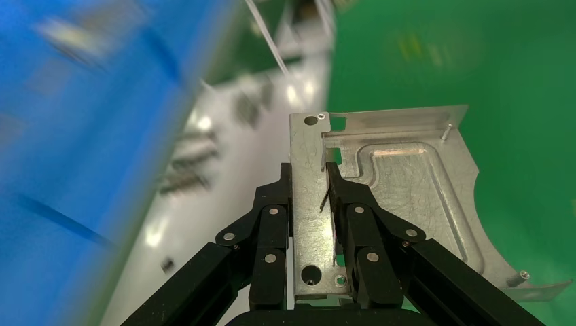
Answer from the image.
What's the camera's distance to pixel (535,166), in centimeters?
36.8 centimeters.

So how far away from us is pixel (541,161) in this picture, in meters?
0.369 meters.

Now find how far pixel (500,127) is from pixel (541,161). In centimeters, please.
7.2 centimeters.

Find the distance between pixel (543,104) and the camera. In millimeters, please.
412 millimeters.

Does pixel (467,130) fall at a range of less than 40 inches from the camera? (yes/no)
Yes.

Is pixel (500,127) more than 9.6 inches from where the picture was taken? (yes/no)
Yes.

